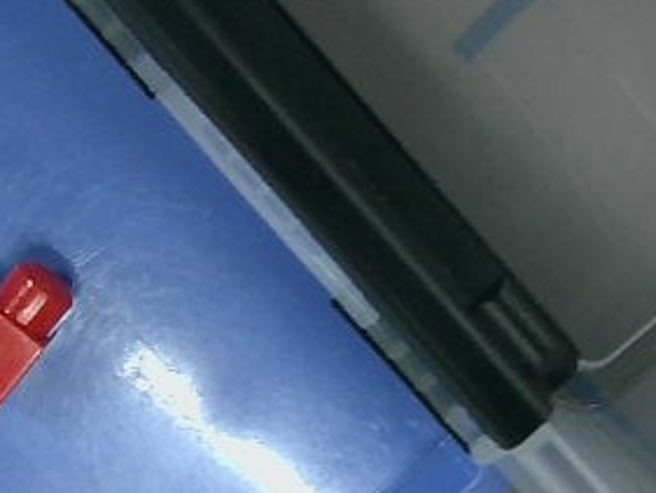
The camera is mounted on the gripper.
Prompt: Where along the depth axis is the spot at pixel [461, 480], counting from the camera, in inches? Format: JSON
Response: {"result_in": 17.0}

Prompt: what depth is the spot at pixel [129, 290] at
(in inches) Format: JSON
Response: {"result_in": 17.1}

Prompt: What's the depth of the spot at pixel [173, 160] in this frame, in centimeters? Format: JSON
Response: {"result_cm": 43.0}

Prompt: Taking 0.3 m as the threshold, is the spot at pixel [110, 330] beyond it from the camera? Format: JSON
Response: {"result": true}

